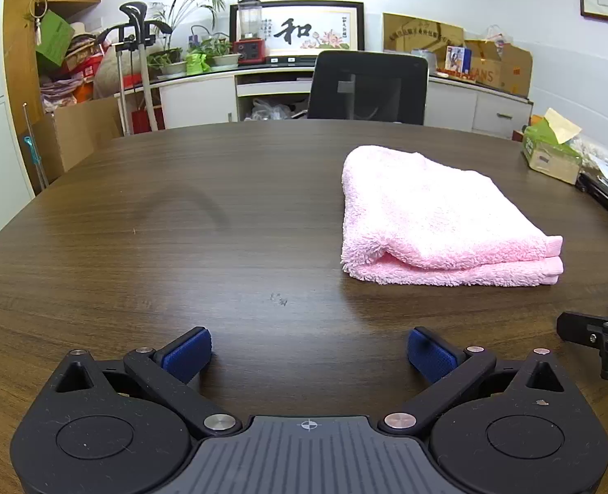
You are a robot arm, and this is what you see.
### Depth to the point at (449, 365), please.
1) 7.7 inches
2) 3.8 inches
2

### What distance is there between the point at (549, 271) and the point at (449, 365)?
1) 11.6 inches
2) 5.7 inches
2

### What is the direct line distance between the point at (505, 286) and the point at (556, 260)?
1) 1.2 inches
2) 1.9 inches
2

### Could you check if the point at (549, 271) is closer to the camera than 14 inches?
1) No
2) Yes
2

### the camera and the point at (217, 95) more than 100 inches apart?
1) Yes
2) No
2

### How far back from the lens is the point at (556, 260)?
1) 1.5 inches
2) 3.2 inches
3) 6.6 inches
4) 0.7 inches
3

### Can you tell how far the point at (78, 339) is from the camera?
1) 3.2 inches
2) 1.8 inches
3) 5.8 inches
4) 1.0 inches
3

